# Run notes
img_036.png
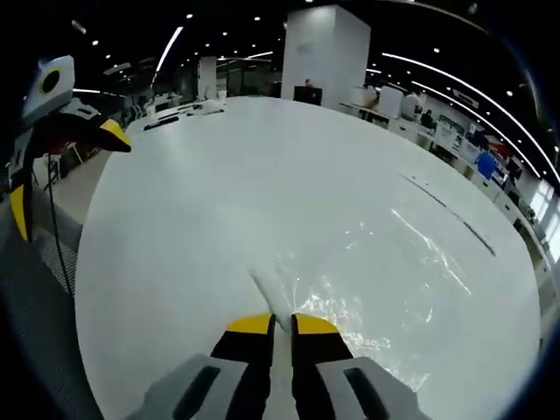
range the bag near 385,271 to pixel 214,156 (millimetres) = 323
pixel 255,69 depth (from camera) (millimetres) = 3713
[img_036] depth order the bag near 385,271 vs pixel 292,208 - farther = pixel 292,208
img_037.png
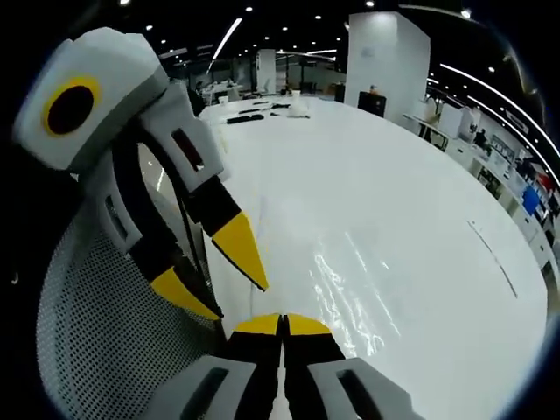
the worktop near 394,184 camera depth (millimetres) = 377
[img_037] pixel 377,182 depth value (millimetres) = 376
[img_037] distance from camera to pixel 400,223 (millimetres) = 285
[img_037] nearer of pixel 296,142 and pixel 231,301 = pixel 231,301
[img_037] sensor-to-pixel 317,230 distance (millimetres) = 272
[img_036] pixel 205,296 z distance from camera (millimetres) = 128
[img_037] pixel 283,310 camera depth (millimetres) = 189
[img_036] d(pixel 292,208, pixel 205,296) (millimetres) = 135
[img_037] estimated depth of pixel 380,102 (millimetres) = 1706
